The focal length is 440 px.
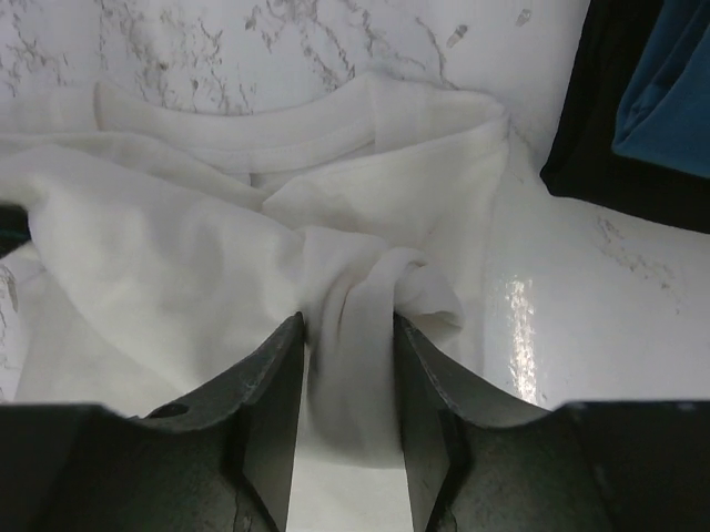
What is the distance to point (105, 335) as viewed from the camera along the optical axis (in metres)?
0.161

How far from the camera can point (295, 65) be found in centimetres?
19.6

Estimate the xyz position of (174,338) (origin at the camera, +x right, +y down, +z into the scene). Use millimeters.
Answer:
(-65, 26, 158)

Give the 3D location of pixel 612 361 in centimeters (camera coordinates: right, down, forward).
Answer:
(11.3, 4.1, 18.6)

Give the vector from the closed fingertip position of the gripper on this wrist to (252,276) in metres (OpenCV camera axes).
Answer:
(-0.035, -0.017, 0.011)

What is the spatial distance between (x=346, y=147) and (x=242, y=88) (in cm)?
5.8

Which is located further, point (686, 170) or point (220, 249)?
point (220, 249)

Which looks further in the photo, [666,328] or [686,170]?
[666,328]

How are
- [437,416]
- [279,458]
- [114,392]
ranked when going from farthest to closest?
[114,392] → [279,458] → [437,416]

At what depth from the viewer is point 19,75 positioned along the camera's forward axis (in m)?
0.227

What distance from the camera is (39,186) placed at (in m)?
0.159

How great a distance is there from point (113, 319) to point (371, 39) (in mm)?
155

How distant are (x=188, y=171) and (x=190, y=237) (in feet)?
0.196

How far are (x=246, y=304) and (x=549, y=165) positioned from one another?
0.436 ft

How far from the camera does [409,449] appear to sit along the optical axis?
108 millimetres

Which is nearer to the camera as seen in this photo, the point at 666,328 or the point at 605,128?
the point at 605,128

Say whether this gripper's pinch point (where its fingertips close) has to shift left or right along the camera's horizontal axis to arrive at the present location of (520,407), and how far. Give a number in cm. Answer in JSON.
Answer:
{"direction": "right", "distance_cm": 3.1}

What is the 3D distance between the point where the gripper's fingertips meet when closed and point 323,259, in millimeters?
25

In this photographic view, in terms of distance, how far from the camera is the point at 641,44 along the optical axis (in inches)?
5.65

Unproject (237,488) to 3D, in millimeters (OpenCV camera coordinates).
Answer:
(-17, 33, 65)

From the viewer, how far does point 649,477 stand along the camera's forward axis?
31 millimetres

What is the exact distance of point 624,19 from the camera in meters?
0.148

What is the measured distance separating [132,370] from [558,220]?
0.201 metres

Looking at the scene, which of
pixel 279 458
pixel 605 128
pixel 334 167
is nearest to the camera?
pixel 279 458

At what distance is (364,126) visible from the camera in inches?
7.56

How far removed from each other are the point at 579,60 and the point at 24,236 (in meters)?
0.228

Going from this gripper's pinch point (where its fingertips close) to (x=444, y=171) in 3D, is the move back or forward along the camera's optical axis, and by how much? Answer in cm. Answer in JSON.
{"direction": "forward", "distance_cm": 2.5}
